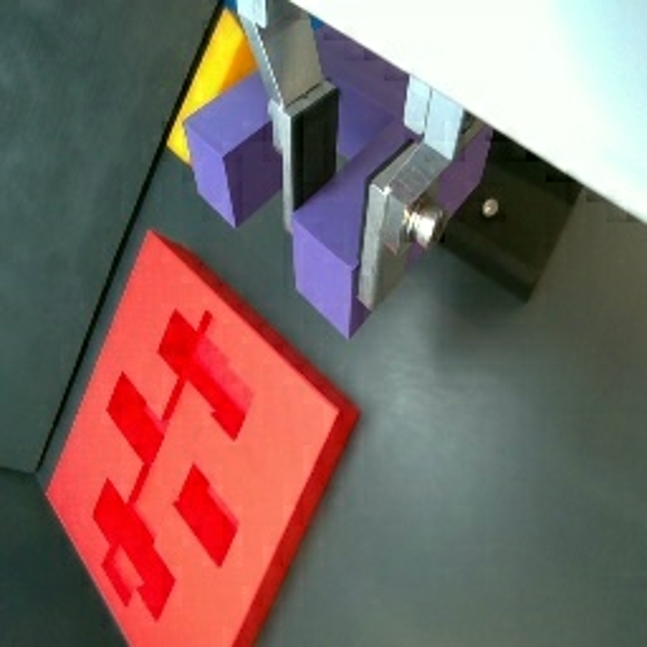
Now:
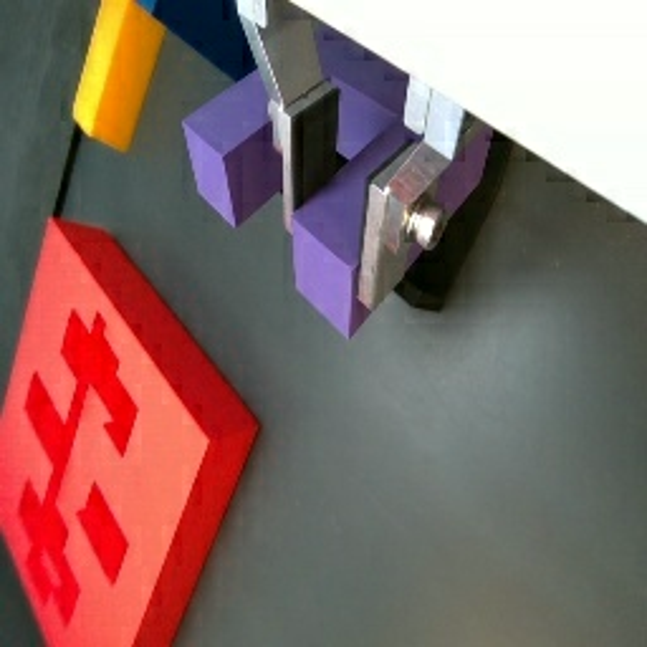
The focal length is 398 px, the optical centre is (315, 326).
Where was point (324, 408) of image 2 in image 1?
[425, 389]
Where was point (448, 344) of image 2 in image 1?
[540, 326]
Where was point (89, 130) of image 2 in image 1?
[188, 154]
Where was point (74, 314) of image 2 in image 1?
[177, 313]
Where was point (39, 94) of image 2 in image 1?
[127, 125]
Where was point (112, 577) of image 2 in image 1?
[218, 560]
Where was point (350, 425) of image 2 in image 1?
[451, 401]
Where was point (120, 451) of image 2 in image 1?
[231, 435]
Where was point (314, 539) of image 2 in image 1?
[417, 508]
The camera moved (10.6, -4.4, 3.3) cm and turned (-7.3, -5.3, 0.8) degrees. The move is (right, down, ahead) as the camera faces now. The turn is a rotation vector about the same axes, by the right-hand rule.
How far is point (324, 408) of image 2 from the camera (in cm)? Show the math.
Same point in image 1: (425, 389)
Lens distortion: small, but non-square pixels can throw off triangulation
Depth ≈ 26.3 cm
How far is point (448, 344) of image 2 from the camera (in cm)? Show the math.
Same point in image 1: (540, 326)
Lens distortion: small
Corrected for the turn = (540, 326) rotated by (7.3, 5.3, -0.8) degrees = (593, 270)
Disparity in x = 593 - 448 = 145 px
Pixels from centre = 593 - 315 = 278 px
Depth = (focal length × move right - pixels from centre × move ahead) / disparity = (398 × 10.6 - 278 × 3.3) / 145 = (4218.8 - 917.4) / 145 = 3301.4 / 145 = 22.8 cm
